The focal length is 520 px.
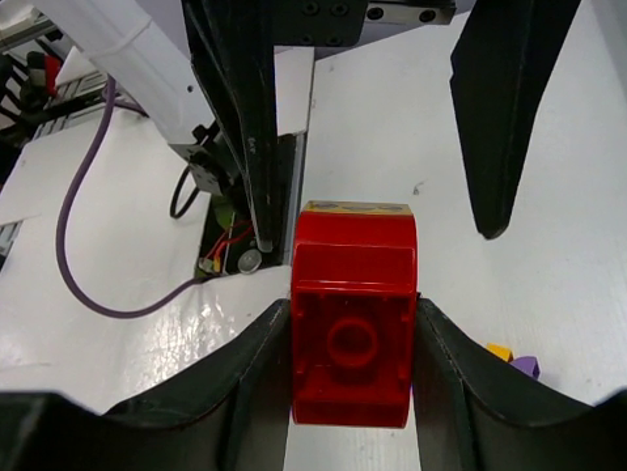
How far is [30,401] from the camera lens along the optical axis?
0.036 metres

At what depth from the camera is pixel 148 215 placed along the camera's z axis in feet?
2.355

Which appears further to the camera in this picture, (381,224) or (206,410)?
(381,224)

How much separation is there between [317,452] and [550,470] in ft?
1.376

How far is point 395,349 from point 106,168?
0.795 metres

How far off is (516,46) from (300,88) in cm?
60.8

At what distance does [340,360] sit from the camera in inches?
5.30

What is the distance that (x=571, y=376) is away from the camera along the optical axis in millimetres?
375

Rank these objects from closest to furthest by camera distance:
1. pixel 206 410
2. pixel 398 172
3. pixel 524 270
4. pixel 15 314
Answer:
1. pixel 206 410
2. pixel 524 270
3. pixel 398 172
4. pixel 15 314

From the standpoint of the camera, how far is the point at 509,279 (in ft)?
1.441

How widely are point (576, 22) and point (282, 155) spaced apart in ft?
1.256

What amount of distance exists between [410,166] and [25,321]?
1.781 feet

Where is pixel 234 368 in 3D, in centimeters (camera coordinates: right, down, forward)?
(-1.4, 2.3, 9.2)

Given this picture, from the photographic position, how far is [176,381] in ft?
0.287

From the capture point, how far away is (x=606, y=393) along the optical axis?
1.176 ft

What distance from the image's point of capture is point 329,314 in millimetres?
132

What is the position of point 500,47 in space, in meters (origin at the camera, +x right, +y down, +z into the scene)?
(0.055, -0.055, 0.148)

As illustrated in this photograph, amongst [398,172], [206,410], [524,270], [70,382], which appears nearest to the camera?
[206,410]

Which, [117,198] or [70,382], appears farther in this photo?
[117,198]

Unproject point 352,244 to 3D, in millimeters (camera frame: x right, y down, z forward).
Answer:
(10, 2, 132)

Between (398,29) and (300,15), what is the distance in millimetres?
597

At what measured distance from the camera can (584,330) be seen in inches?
15.28
